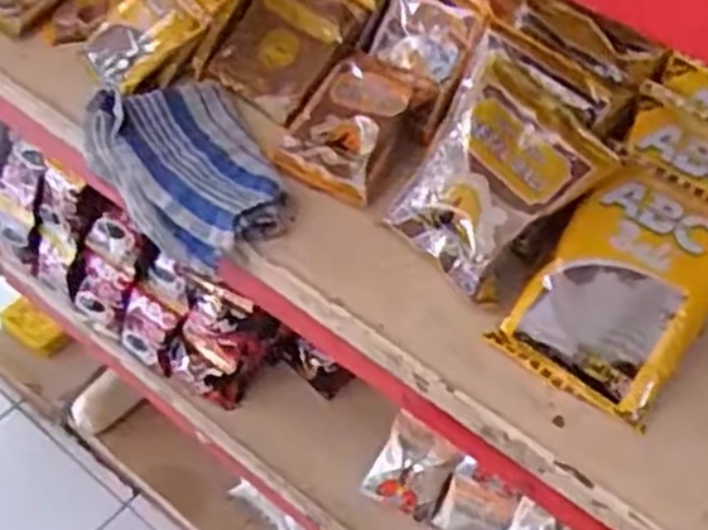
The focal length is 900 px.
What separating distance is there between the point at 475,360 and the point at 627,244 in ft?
0.468

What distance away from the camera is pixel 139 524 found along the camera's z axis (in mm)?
1547

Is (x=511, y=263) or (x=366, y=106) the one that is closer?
(x=511, y=263)

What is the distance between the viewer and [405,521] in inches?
39.32

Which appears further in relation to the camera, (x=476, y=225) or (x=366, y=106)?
(x=366, y=106)

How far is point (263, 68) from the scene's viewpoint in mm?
864

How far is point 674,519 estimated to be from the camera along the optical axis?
0.603 m

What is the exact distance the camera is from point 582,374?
66.1 centimetres

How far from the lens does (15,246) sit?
121.9 cm

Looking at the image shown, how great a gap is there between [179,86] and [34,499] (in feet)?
3.426

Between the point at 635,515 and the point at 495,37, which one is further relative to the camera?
the point at 495,37

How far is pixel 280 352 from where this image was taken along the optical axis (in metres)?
1.130

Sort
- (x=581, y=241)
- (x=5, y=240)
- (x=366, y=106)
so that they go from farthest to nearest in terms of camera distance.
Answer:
(x=5, y=240) → (x=366, y=106) → (x=581, y=241)

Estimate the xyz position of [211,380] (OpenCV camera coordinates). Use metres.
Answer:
(-0.168, 0.136, 1.062)

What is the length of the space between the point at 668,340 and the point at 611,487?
0.113 metres

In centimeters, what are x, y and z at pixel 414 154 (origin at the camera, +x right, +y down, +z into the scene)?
(5.2, -9.4, 77.1)

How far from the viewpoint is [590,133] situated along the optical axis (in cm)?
68.9

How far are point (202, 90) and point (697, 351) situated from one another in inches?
20.16

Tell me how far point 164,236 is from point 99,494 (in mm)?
949

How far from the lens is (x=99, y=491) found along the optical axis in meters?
1.587

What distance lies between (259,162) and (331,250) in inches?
4.13

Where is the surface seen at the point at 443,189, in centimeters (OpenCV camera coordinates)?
(7.0, -5.8, 70.4)

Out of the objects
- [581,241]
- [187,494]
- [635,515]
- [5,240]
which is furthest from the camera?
[187,494]
